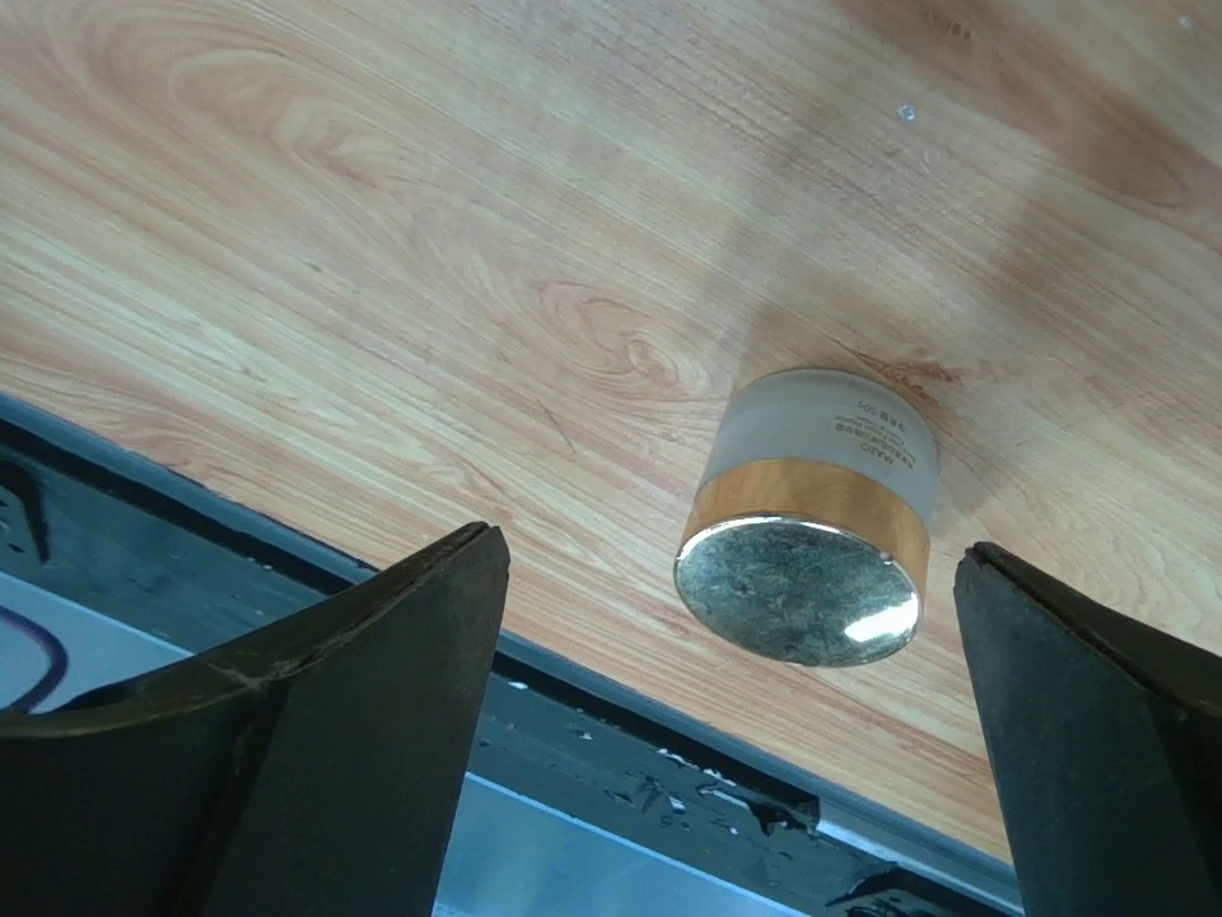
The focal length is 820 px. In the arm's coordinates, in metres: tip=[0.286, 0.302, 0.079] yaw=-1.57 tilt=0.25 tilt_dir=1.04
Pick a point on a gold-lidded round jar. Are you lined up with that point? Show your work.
Gold-lidded round jar: pixel (807, 518)
Spot straight below the gripper: (787, 354)
Error right in the image ≈ 0.012 m
Error up in the image ≈ -0.008 m
Image right, in the arm's axes = (cos(yaw), sin(yaw)) = (cos(-1.57), sin(-1.57)) = (0.001, -1.000)
Image up, in the arm's axes = (-sin(yaw), cos(yaw)) = (1.000, 0.001)
Move = error right · image right + error up · image up = 0.012 · (0.001, -1.000) + (-0.008) · (1.000, 0.001) = (-0.008, -0.012) m
New position = tip + move = (0.286, 0.302) + (-0.008, -0.012) = (0.278, 0.290) m
Distance to move = √((-0.008)² + (-0.012)²) = 0.014 m
Lined up (within 0.02 m)? 0.014 < 0.02, so yes
